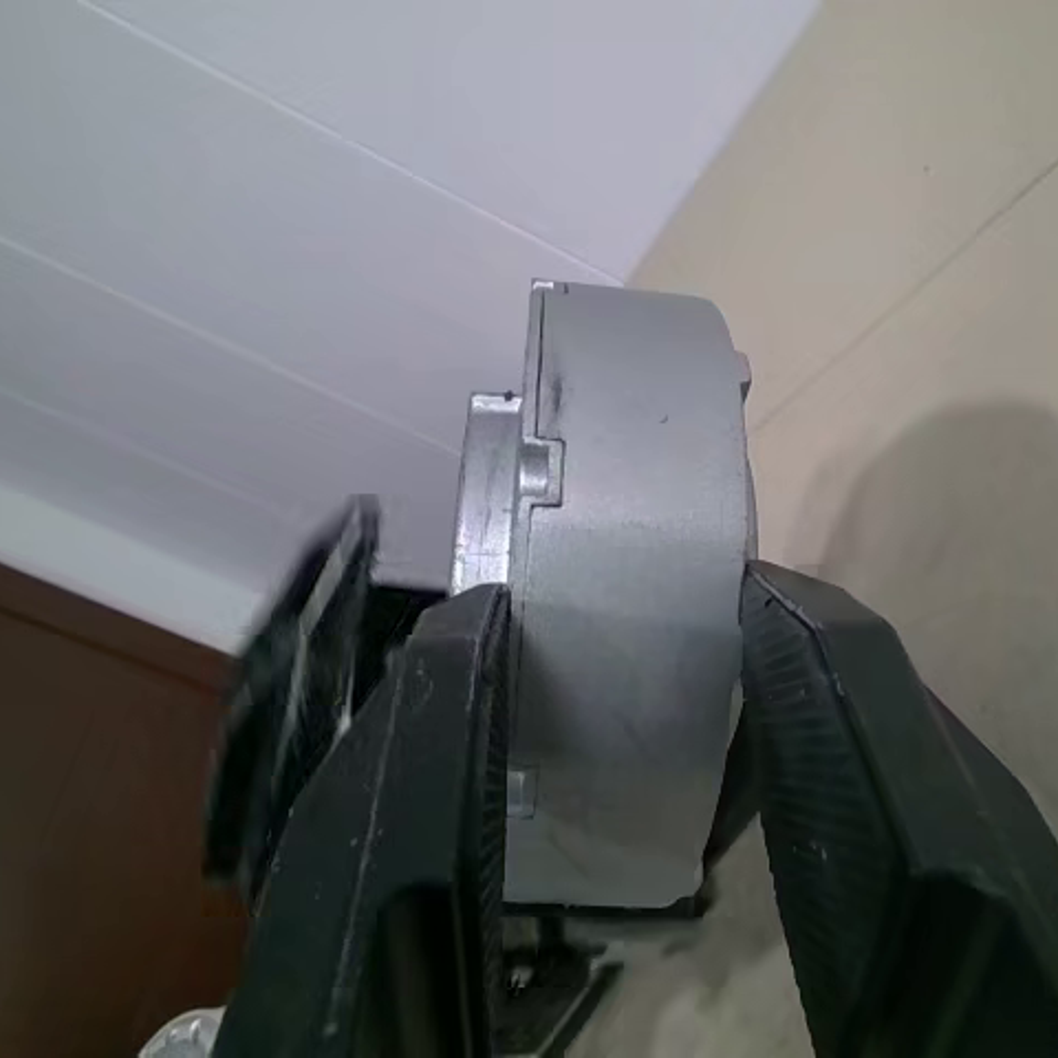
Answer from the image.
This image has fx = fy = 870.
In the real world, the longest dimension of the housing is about eight centimetres.
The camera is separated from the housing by nine centimetres.
